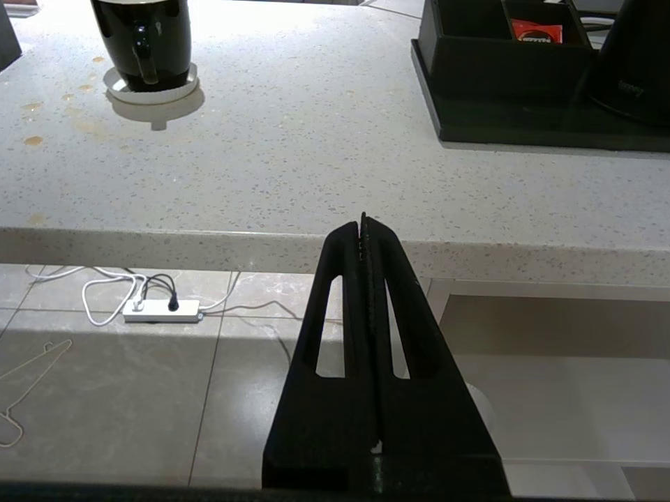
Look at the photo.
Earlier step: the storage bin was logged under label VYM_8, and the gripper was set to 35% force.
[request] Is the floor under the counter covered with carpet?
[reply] No, the floor is covered with grey tiles.
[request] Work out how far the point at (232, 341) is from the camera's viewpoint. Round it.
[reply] The depth of the point at (232, 341) is 124 cm.
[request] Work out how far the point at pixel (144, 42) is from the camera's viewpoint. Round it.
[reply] The distance from the camera to the point at pixel (144, 42) is 41 cm.
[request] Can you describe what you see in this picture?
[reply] My black gripper is in front of a pale speckled countertop with a dark mug and a black organizer on it, and cables lie on the tiled floor below.
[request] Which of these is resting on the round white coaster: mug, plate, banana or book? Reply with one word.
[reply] Mug
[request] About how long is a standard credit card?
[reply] A standard credit card is about 8.6 centimetres long.
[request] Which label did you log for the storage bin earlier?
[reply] The storage bin was logged under label VYM_8.
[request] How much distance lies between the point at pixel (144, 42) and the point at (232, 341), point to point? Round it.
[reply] The direct distance between the point at pixel (144, 42) and the point at (232, 341) works out to 95 cm.
